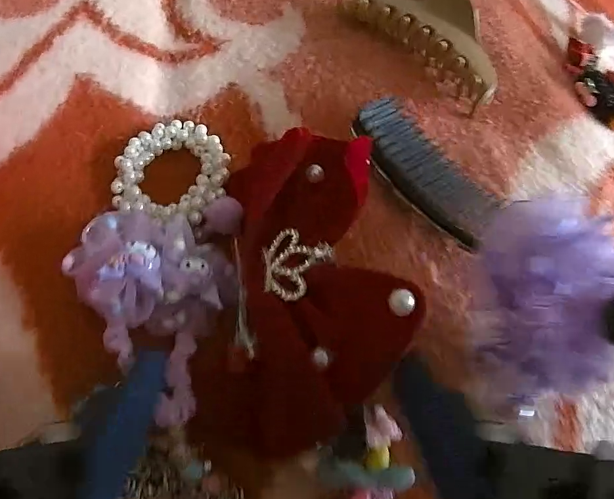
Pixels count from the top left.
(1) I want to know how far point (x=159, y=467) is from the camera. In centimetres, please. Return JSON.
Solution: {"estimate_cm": 12.5}
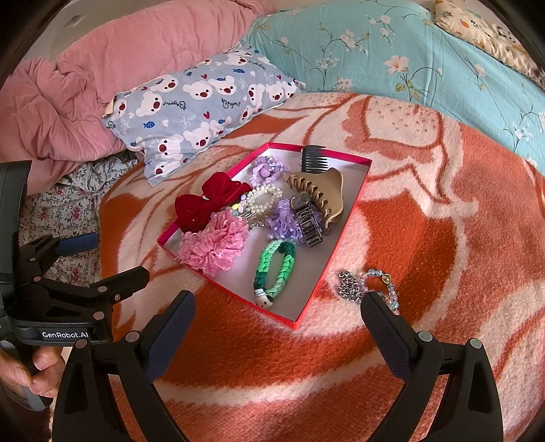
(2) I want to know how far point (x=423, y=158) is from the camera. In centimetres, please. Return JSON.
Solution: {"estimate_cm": 32.2}
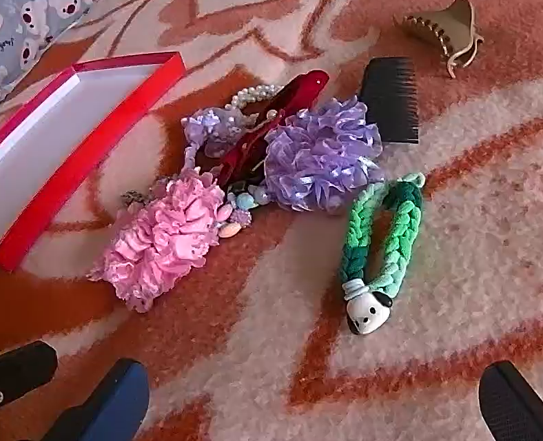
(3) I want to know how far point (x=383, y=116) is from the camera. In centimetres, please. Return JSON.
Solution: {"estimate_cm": 27.9}
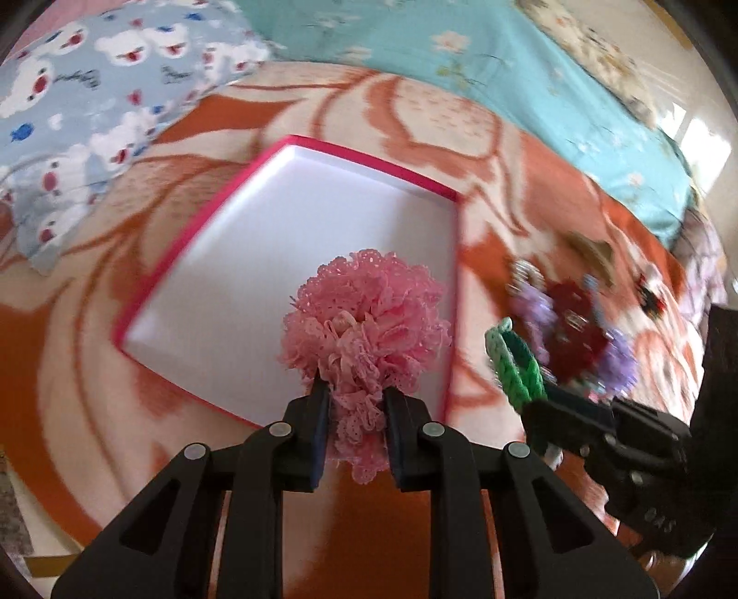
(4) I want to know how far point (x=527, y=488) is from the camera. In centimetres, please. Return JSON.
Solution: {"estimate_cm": 4.9}
